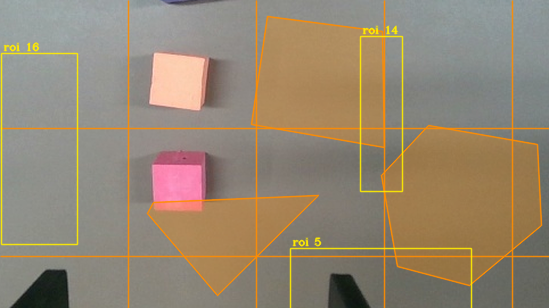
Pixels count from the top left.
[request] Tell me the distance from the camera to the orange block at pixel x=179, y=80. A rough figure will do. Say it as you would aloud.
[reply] twenty inches
